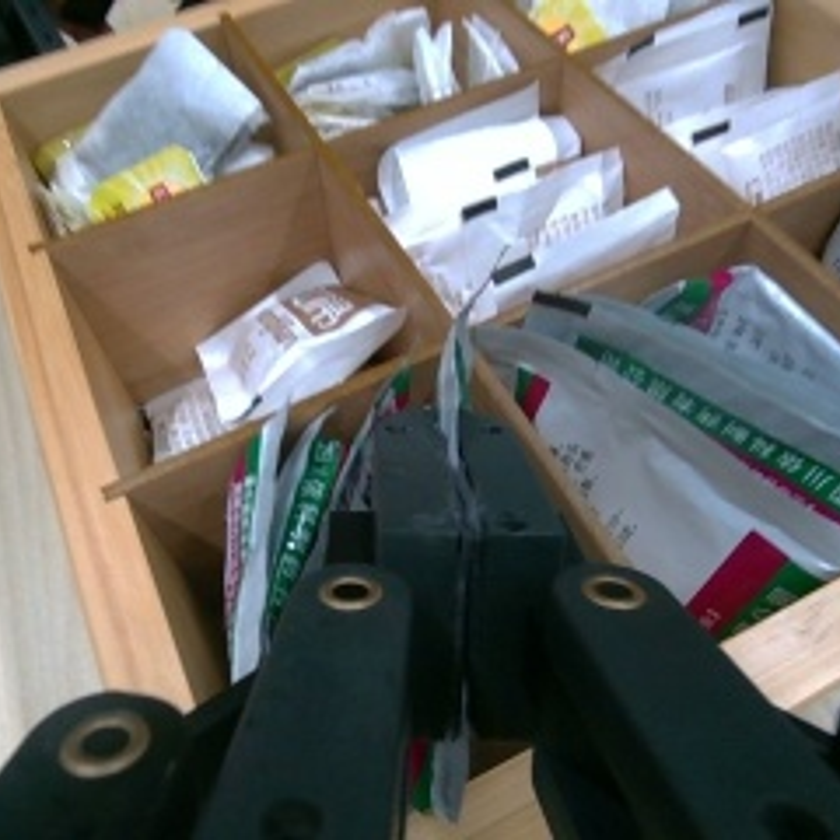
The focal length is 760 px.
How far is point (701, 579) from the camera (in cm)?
13.3
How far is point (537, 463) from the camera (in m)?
0.112
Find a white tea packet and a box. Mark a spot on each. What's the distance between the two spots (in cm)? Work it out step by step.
White tea packet: pixel (306, 337), depth ≈ 16.9 cm
Box: pixel (120, 288), depth ≈ 18.8 cm
Offset across the image ≈ 4.9 cm
Depth offset = 18.8 - 16.9 = 1.9 cm
Straight-line distance = √(offset across the image² + depth offset²) = √(4.9² + 1.9²) = 5.3 cm
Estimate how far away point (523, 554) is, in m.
0.076
